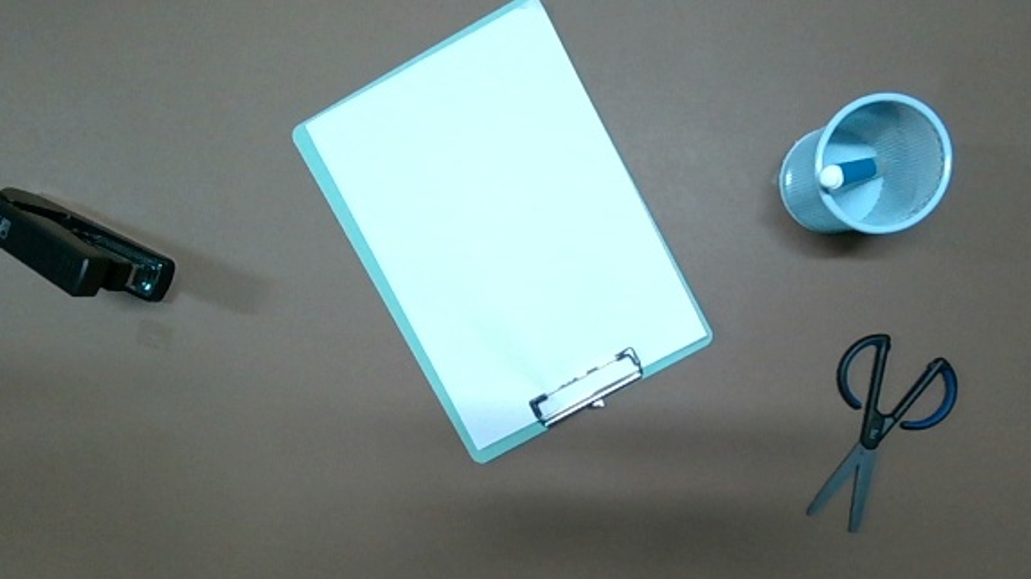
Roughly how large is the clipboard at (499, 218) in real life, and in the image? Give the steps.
Physical span ~ 31.1 cm
Endpoints: (411, 60), (602, 402)
Span in the image = sqrt((602 - 411)**2 + (402 - 60)**2) = 392 px
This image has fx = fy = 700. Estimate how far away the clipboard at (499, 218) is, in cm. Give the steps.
Distance = focal length * physical span / span in the image = 700 * 31.1 / 392 = 55.5 cm
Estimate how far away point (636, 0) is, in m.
0.538
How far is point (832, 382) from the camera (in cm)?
56.3
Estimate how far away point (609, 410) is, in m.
0.571
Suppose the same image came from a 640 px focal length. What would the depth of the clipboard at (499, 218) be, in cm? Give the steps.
Distance = focal length * physical span / span in the image = 640 * 31.1 / 392 = 50.8 cm
